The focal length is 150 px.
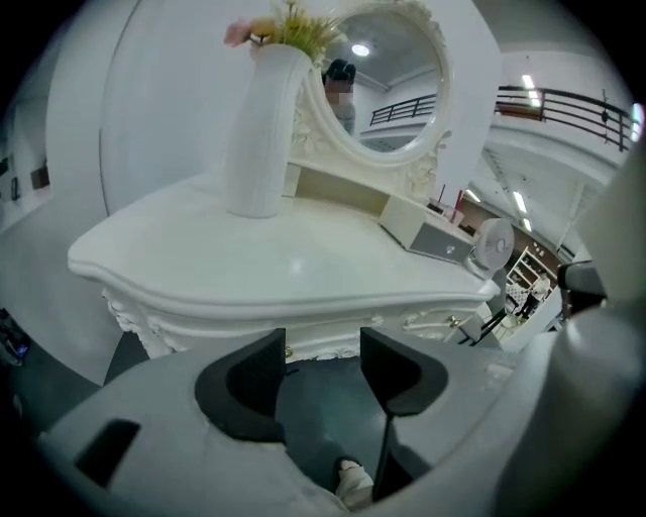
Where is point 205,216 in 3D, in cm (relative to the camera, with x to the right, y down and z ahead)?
(-16.9, -5.7, 18.5)

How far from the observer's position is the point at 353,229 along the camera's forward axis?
1.002 ft

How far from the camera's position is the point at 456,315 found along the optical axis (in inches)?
11.87

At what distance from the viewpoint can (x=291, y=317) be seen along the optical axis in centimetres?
12.7

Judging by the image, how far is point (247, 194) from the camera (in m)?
0.200

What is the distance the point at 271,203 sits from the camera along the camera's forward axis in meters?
0.229

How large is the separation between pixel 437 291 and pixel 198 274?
1.033ft

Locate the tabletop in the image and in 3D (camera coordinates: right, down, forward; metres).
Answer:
(252, 264), at (-0.069, 0.008, 0.143)

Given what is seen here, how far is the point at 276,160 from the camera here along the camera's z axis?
0.643ft

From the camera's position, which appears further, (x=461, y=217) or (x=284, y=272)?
(x=461, y=217)

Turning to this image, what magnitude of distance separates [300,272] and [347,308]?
0.060 m

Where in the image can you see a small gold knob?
[289,351]

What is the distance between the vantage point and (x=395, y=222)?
1.088 ft

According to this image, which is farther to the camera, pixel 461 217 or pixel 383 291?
pixel 461 217

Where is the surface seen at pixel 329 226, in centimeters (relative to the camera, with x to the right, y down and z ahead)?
(1.4, -5.4, 27.9)

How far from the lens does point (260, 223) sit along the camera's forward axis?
0.213 metres

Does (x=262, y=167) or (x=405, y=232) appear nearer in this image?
(x=262, y=167)

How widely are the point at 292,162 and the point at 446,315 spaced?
511 millimetres
